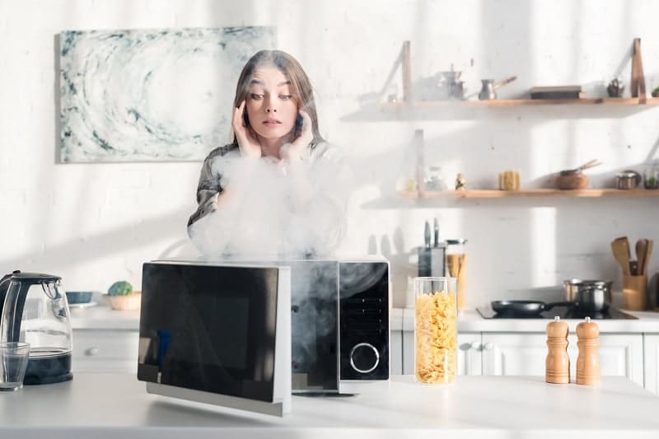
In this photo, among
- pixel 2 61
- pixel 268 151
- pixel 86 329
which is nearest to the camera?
pixel 268 151

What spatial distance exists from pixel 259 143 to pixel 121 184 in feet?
5.92

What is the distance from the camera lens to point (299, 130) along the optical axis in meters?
2.04

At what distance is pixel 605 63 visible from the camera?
350 cm

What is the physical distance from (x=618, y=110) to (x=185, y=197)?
6.64ft

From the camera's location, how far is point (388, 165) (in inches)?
147

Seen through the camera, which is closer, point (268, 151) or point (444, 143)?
point (268, 151)

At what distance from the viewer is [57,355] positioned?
1.63 m

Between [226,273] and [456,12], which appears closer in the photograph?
[226,273]

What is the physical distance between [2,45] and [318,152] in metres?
2.40

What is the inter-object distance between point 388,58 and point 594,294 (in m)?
1.38

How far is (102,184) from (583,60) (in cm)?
231

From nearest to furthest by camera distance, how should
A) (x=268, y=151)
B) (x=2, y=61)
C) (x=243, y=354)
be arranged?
(x=243, y=354) → (x=268, y=151) → (x=2, y=61)

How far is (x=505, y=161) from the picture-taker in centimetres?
354

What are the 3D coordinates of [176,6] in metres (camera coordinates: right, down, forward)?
(-0.72, -1.01, 3.65)

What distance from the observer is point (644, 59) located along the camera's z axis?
3480 mm

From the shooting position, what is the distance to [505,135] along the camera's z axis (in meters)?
3.54

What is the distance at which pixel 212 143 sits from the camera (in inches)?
143

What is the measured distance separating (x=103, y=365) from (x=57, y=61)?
1.53 metres

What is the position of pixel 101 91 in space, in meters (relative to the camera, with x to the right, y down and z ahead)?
(-1.09, -0.61, 3.69)

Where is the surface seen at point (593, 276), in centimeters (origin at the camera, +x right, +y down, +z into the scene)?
(120, 26, 350)

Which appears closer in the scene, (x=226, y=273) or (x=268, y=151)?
(x=226, y=273)

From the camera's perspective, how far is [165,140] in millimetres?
3641
